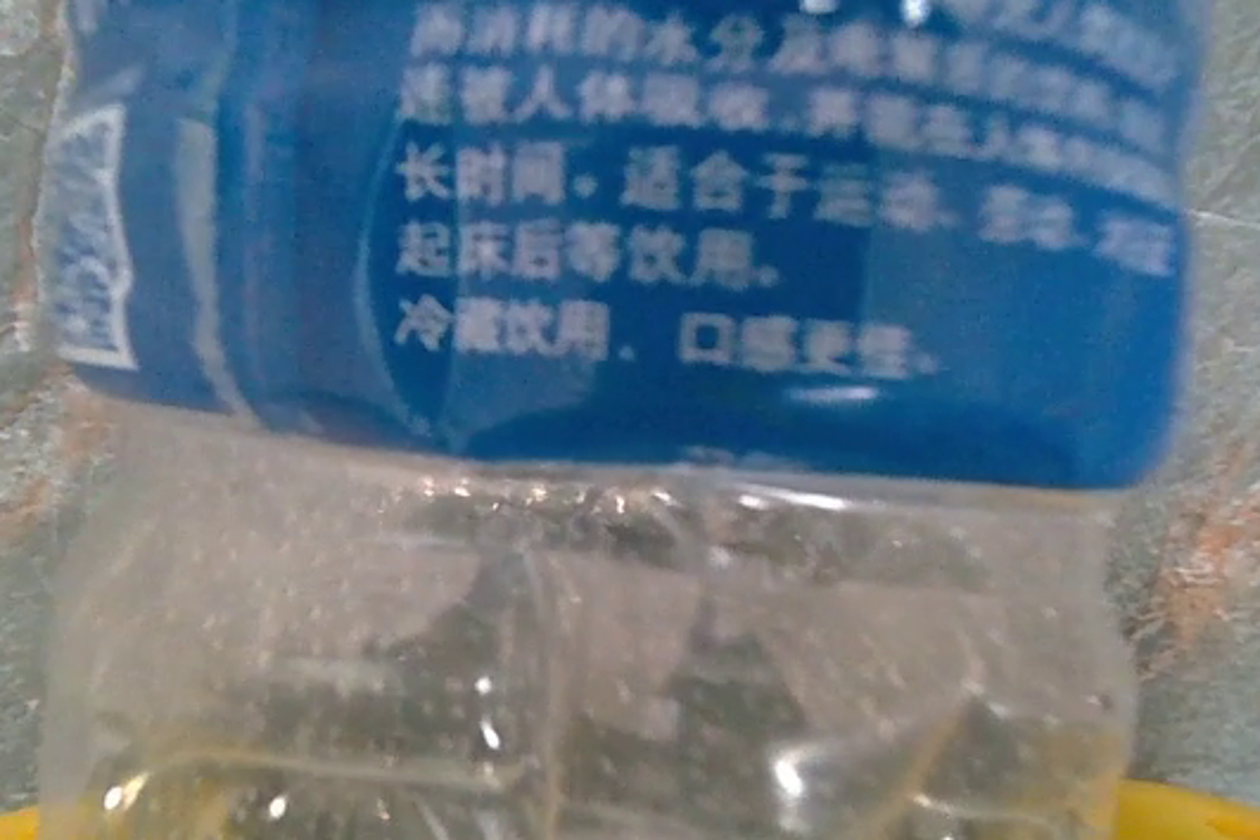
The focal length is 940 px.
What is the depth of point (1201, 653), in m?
0.094
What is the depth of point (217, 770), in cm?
8.1
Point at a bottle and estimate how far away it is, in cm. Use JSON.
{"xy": [627, 331], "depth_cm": 7.8}
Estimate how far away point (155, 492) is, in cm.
9.6
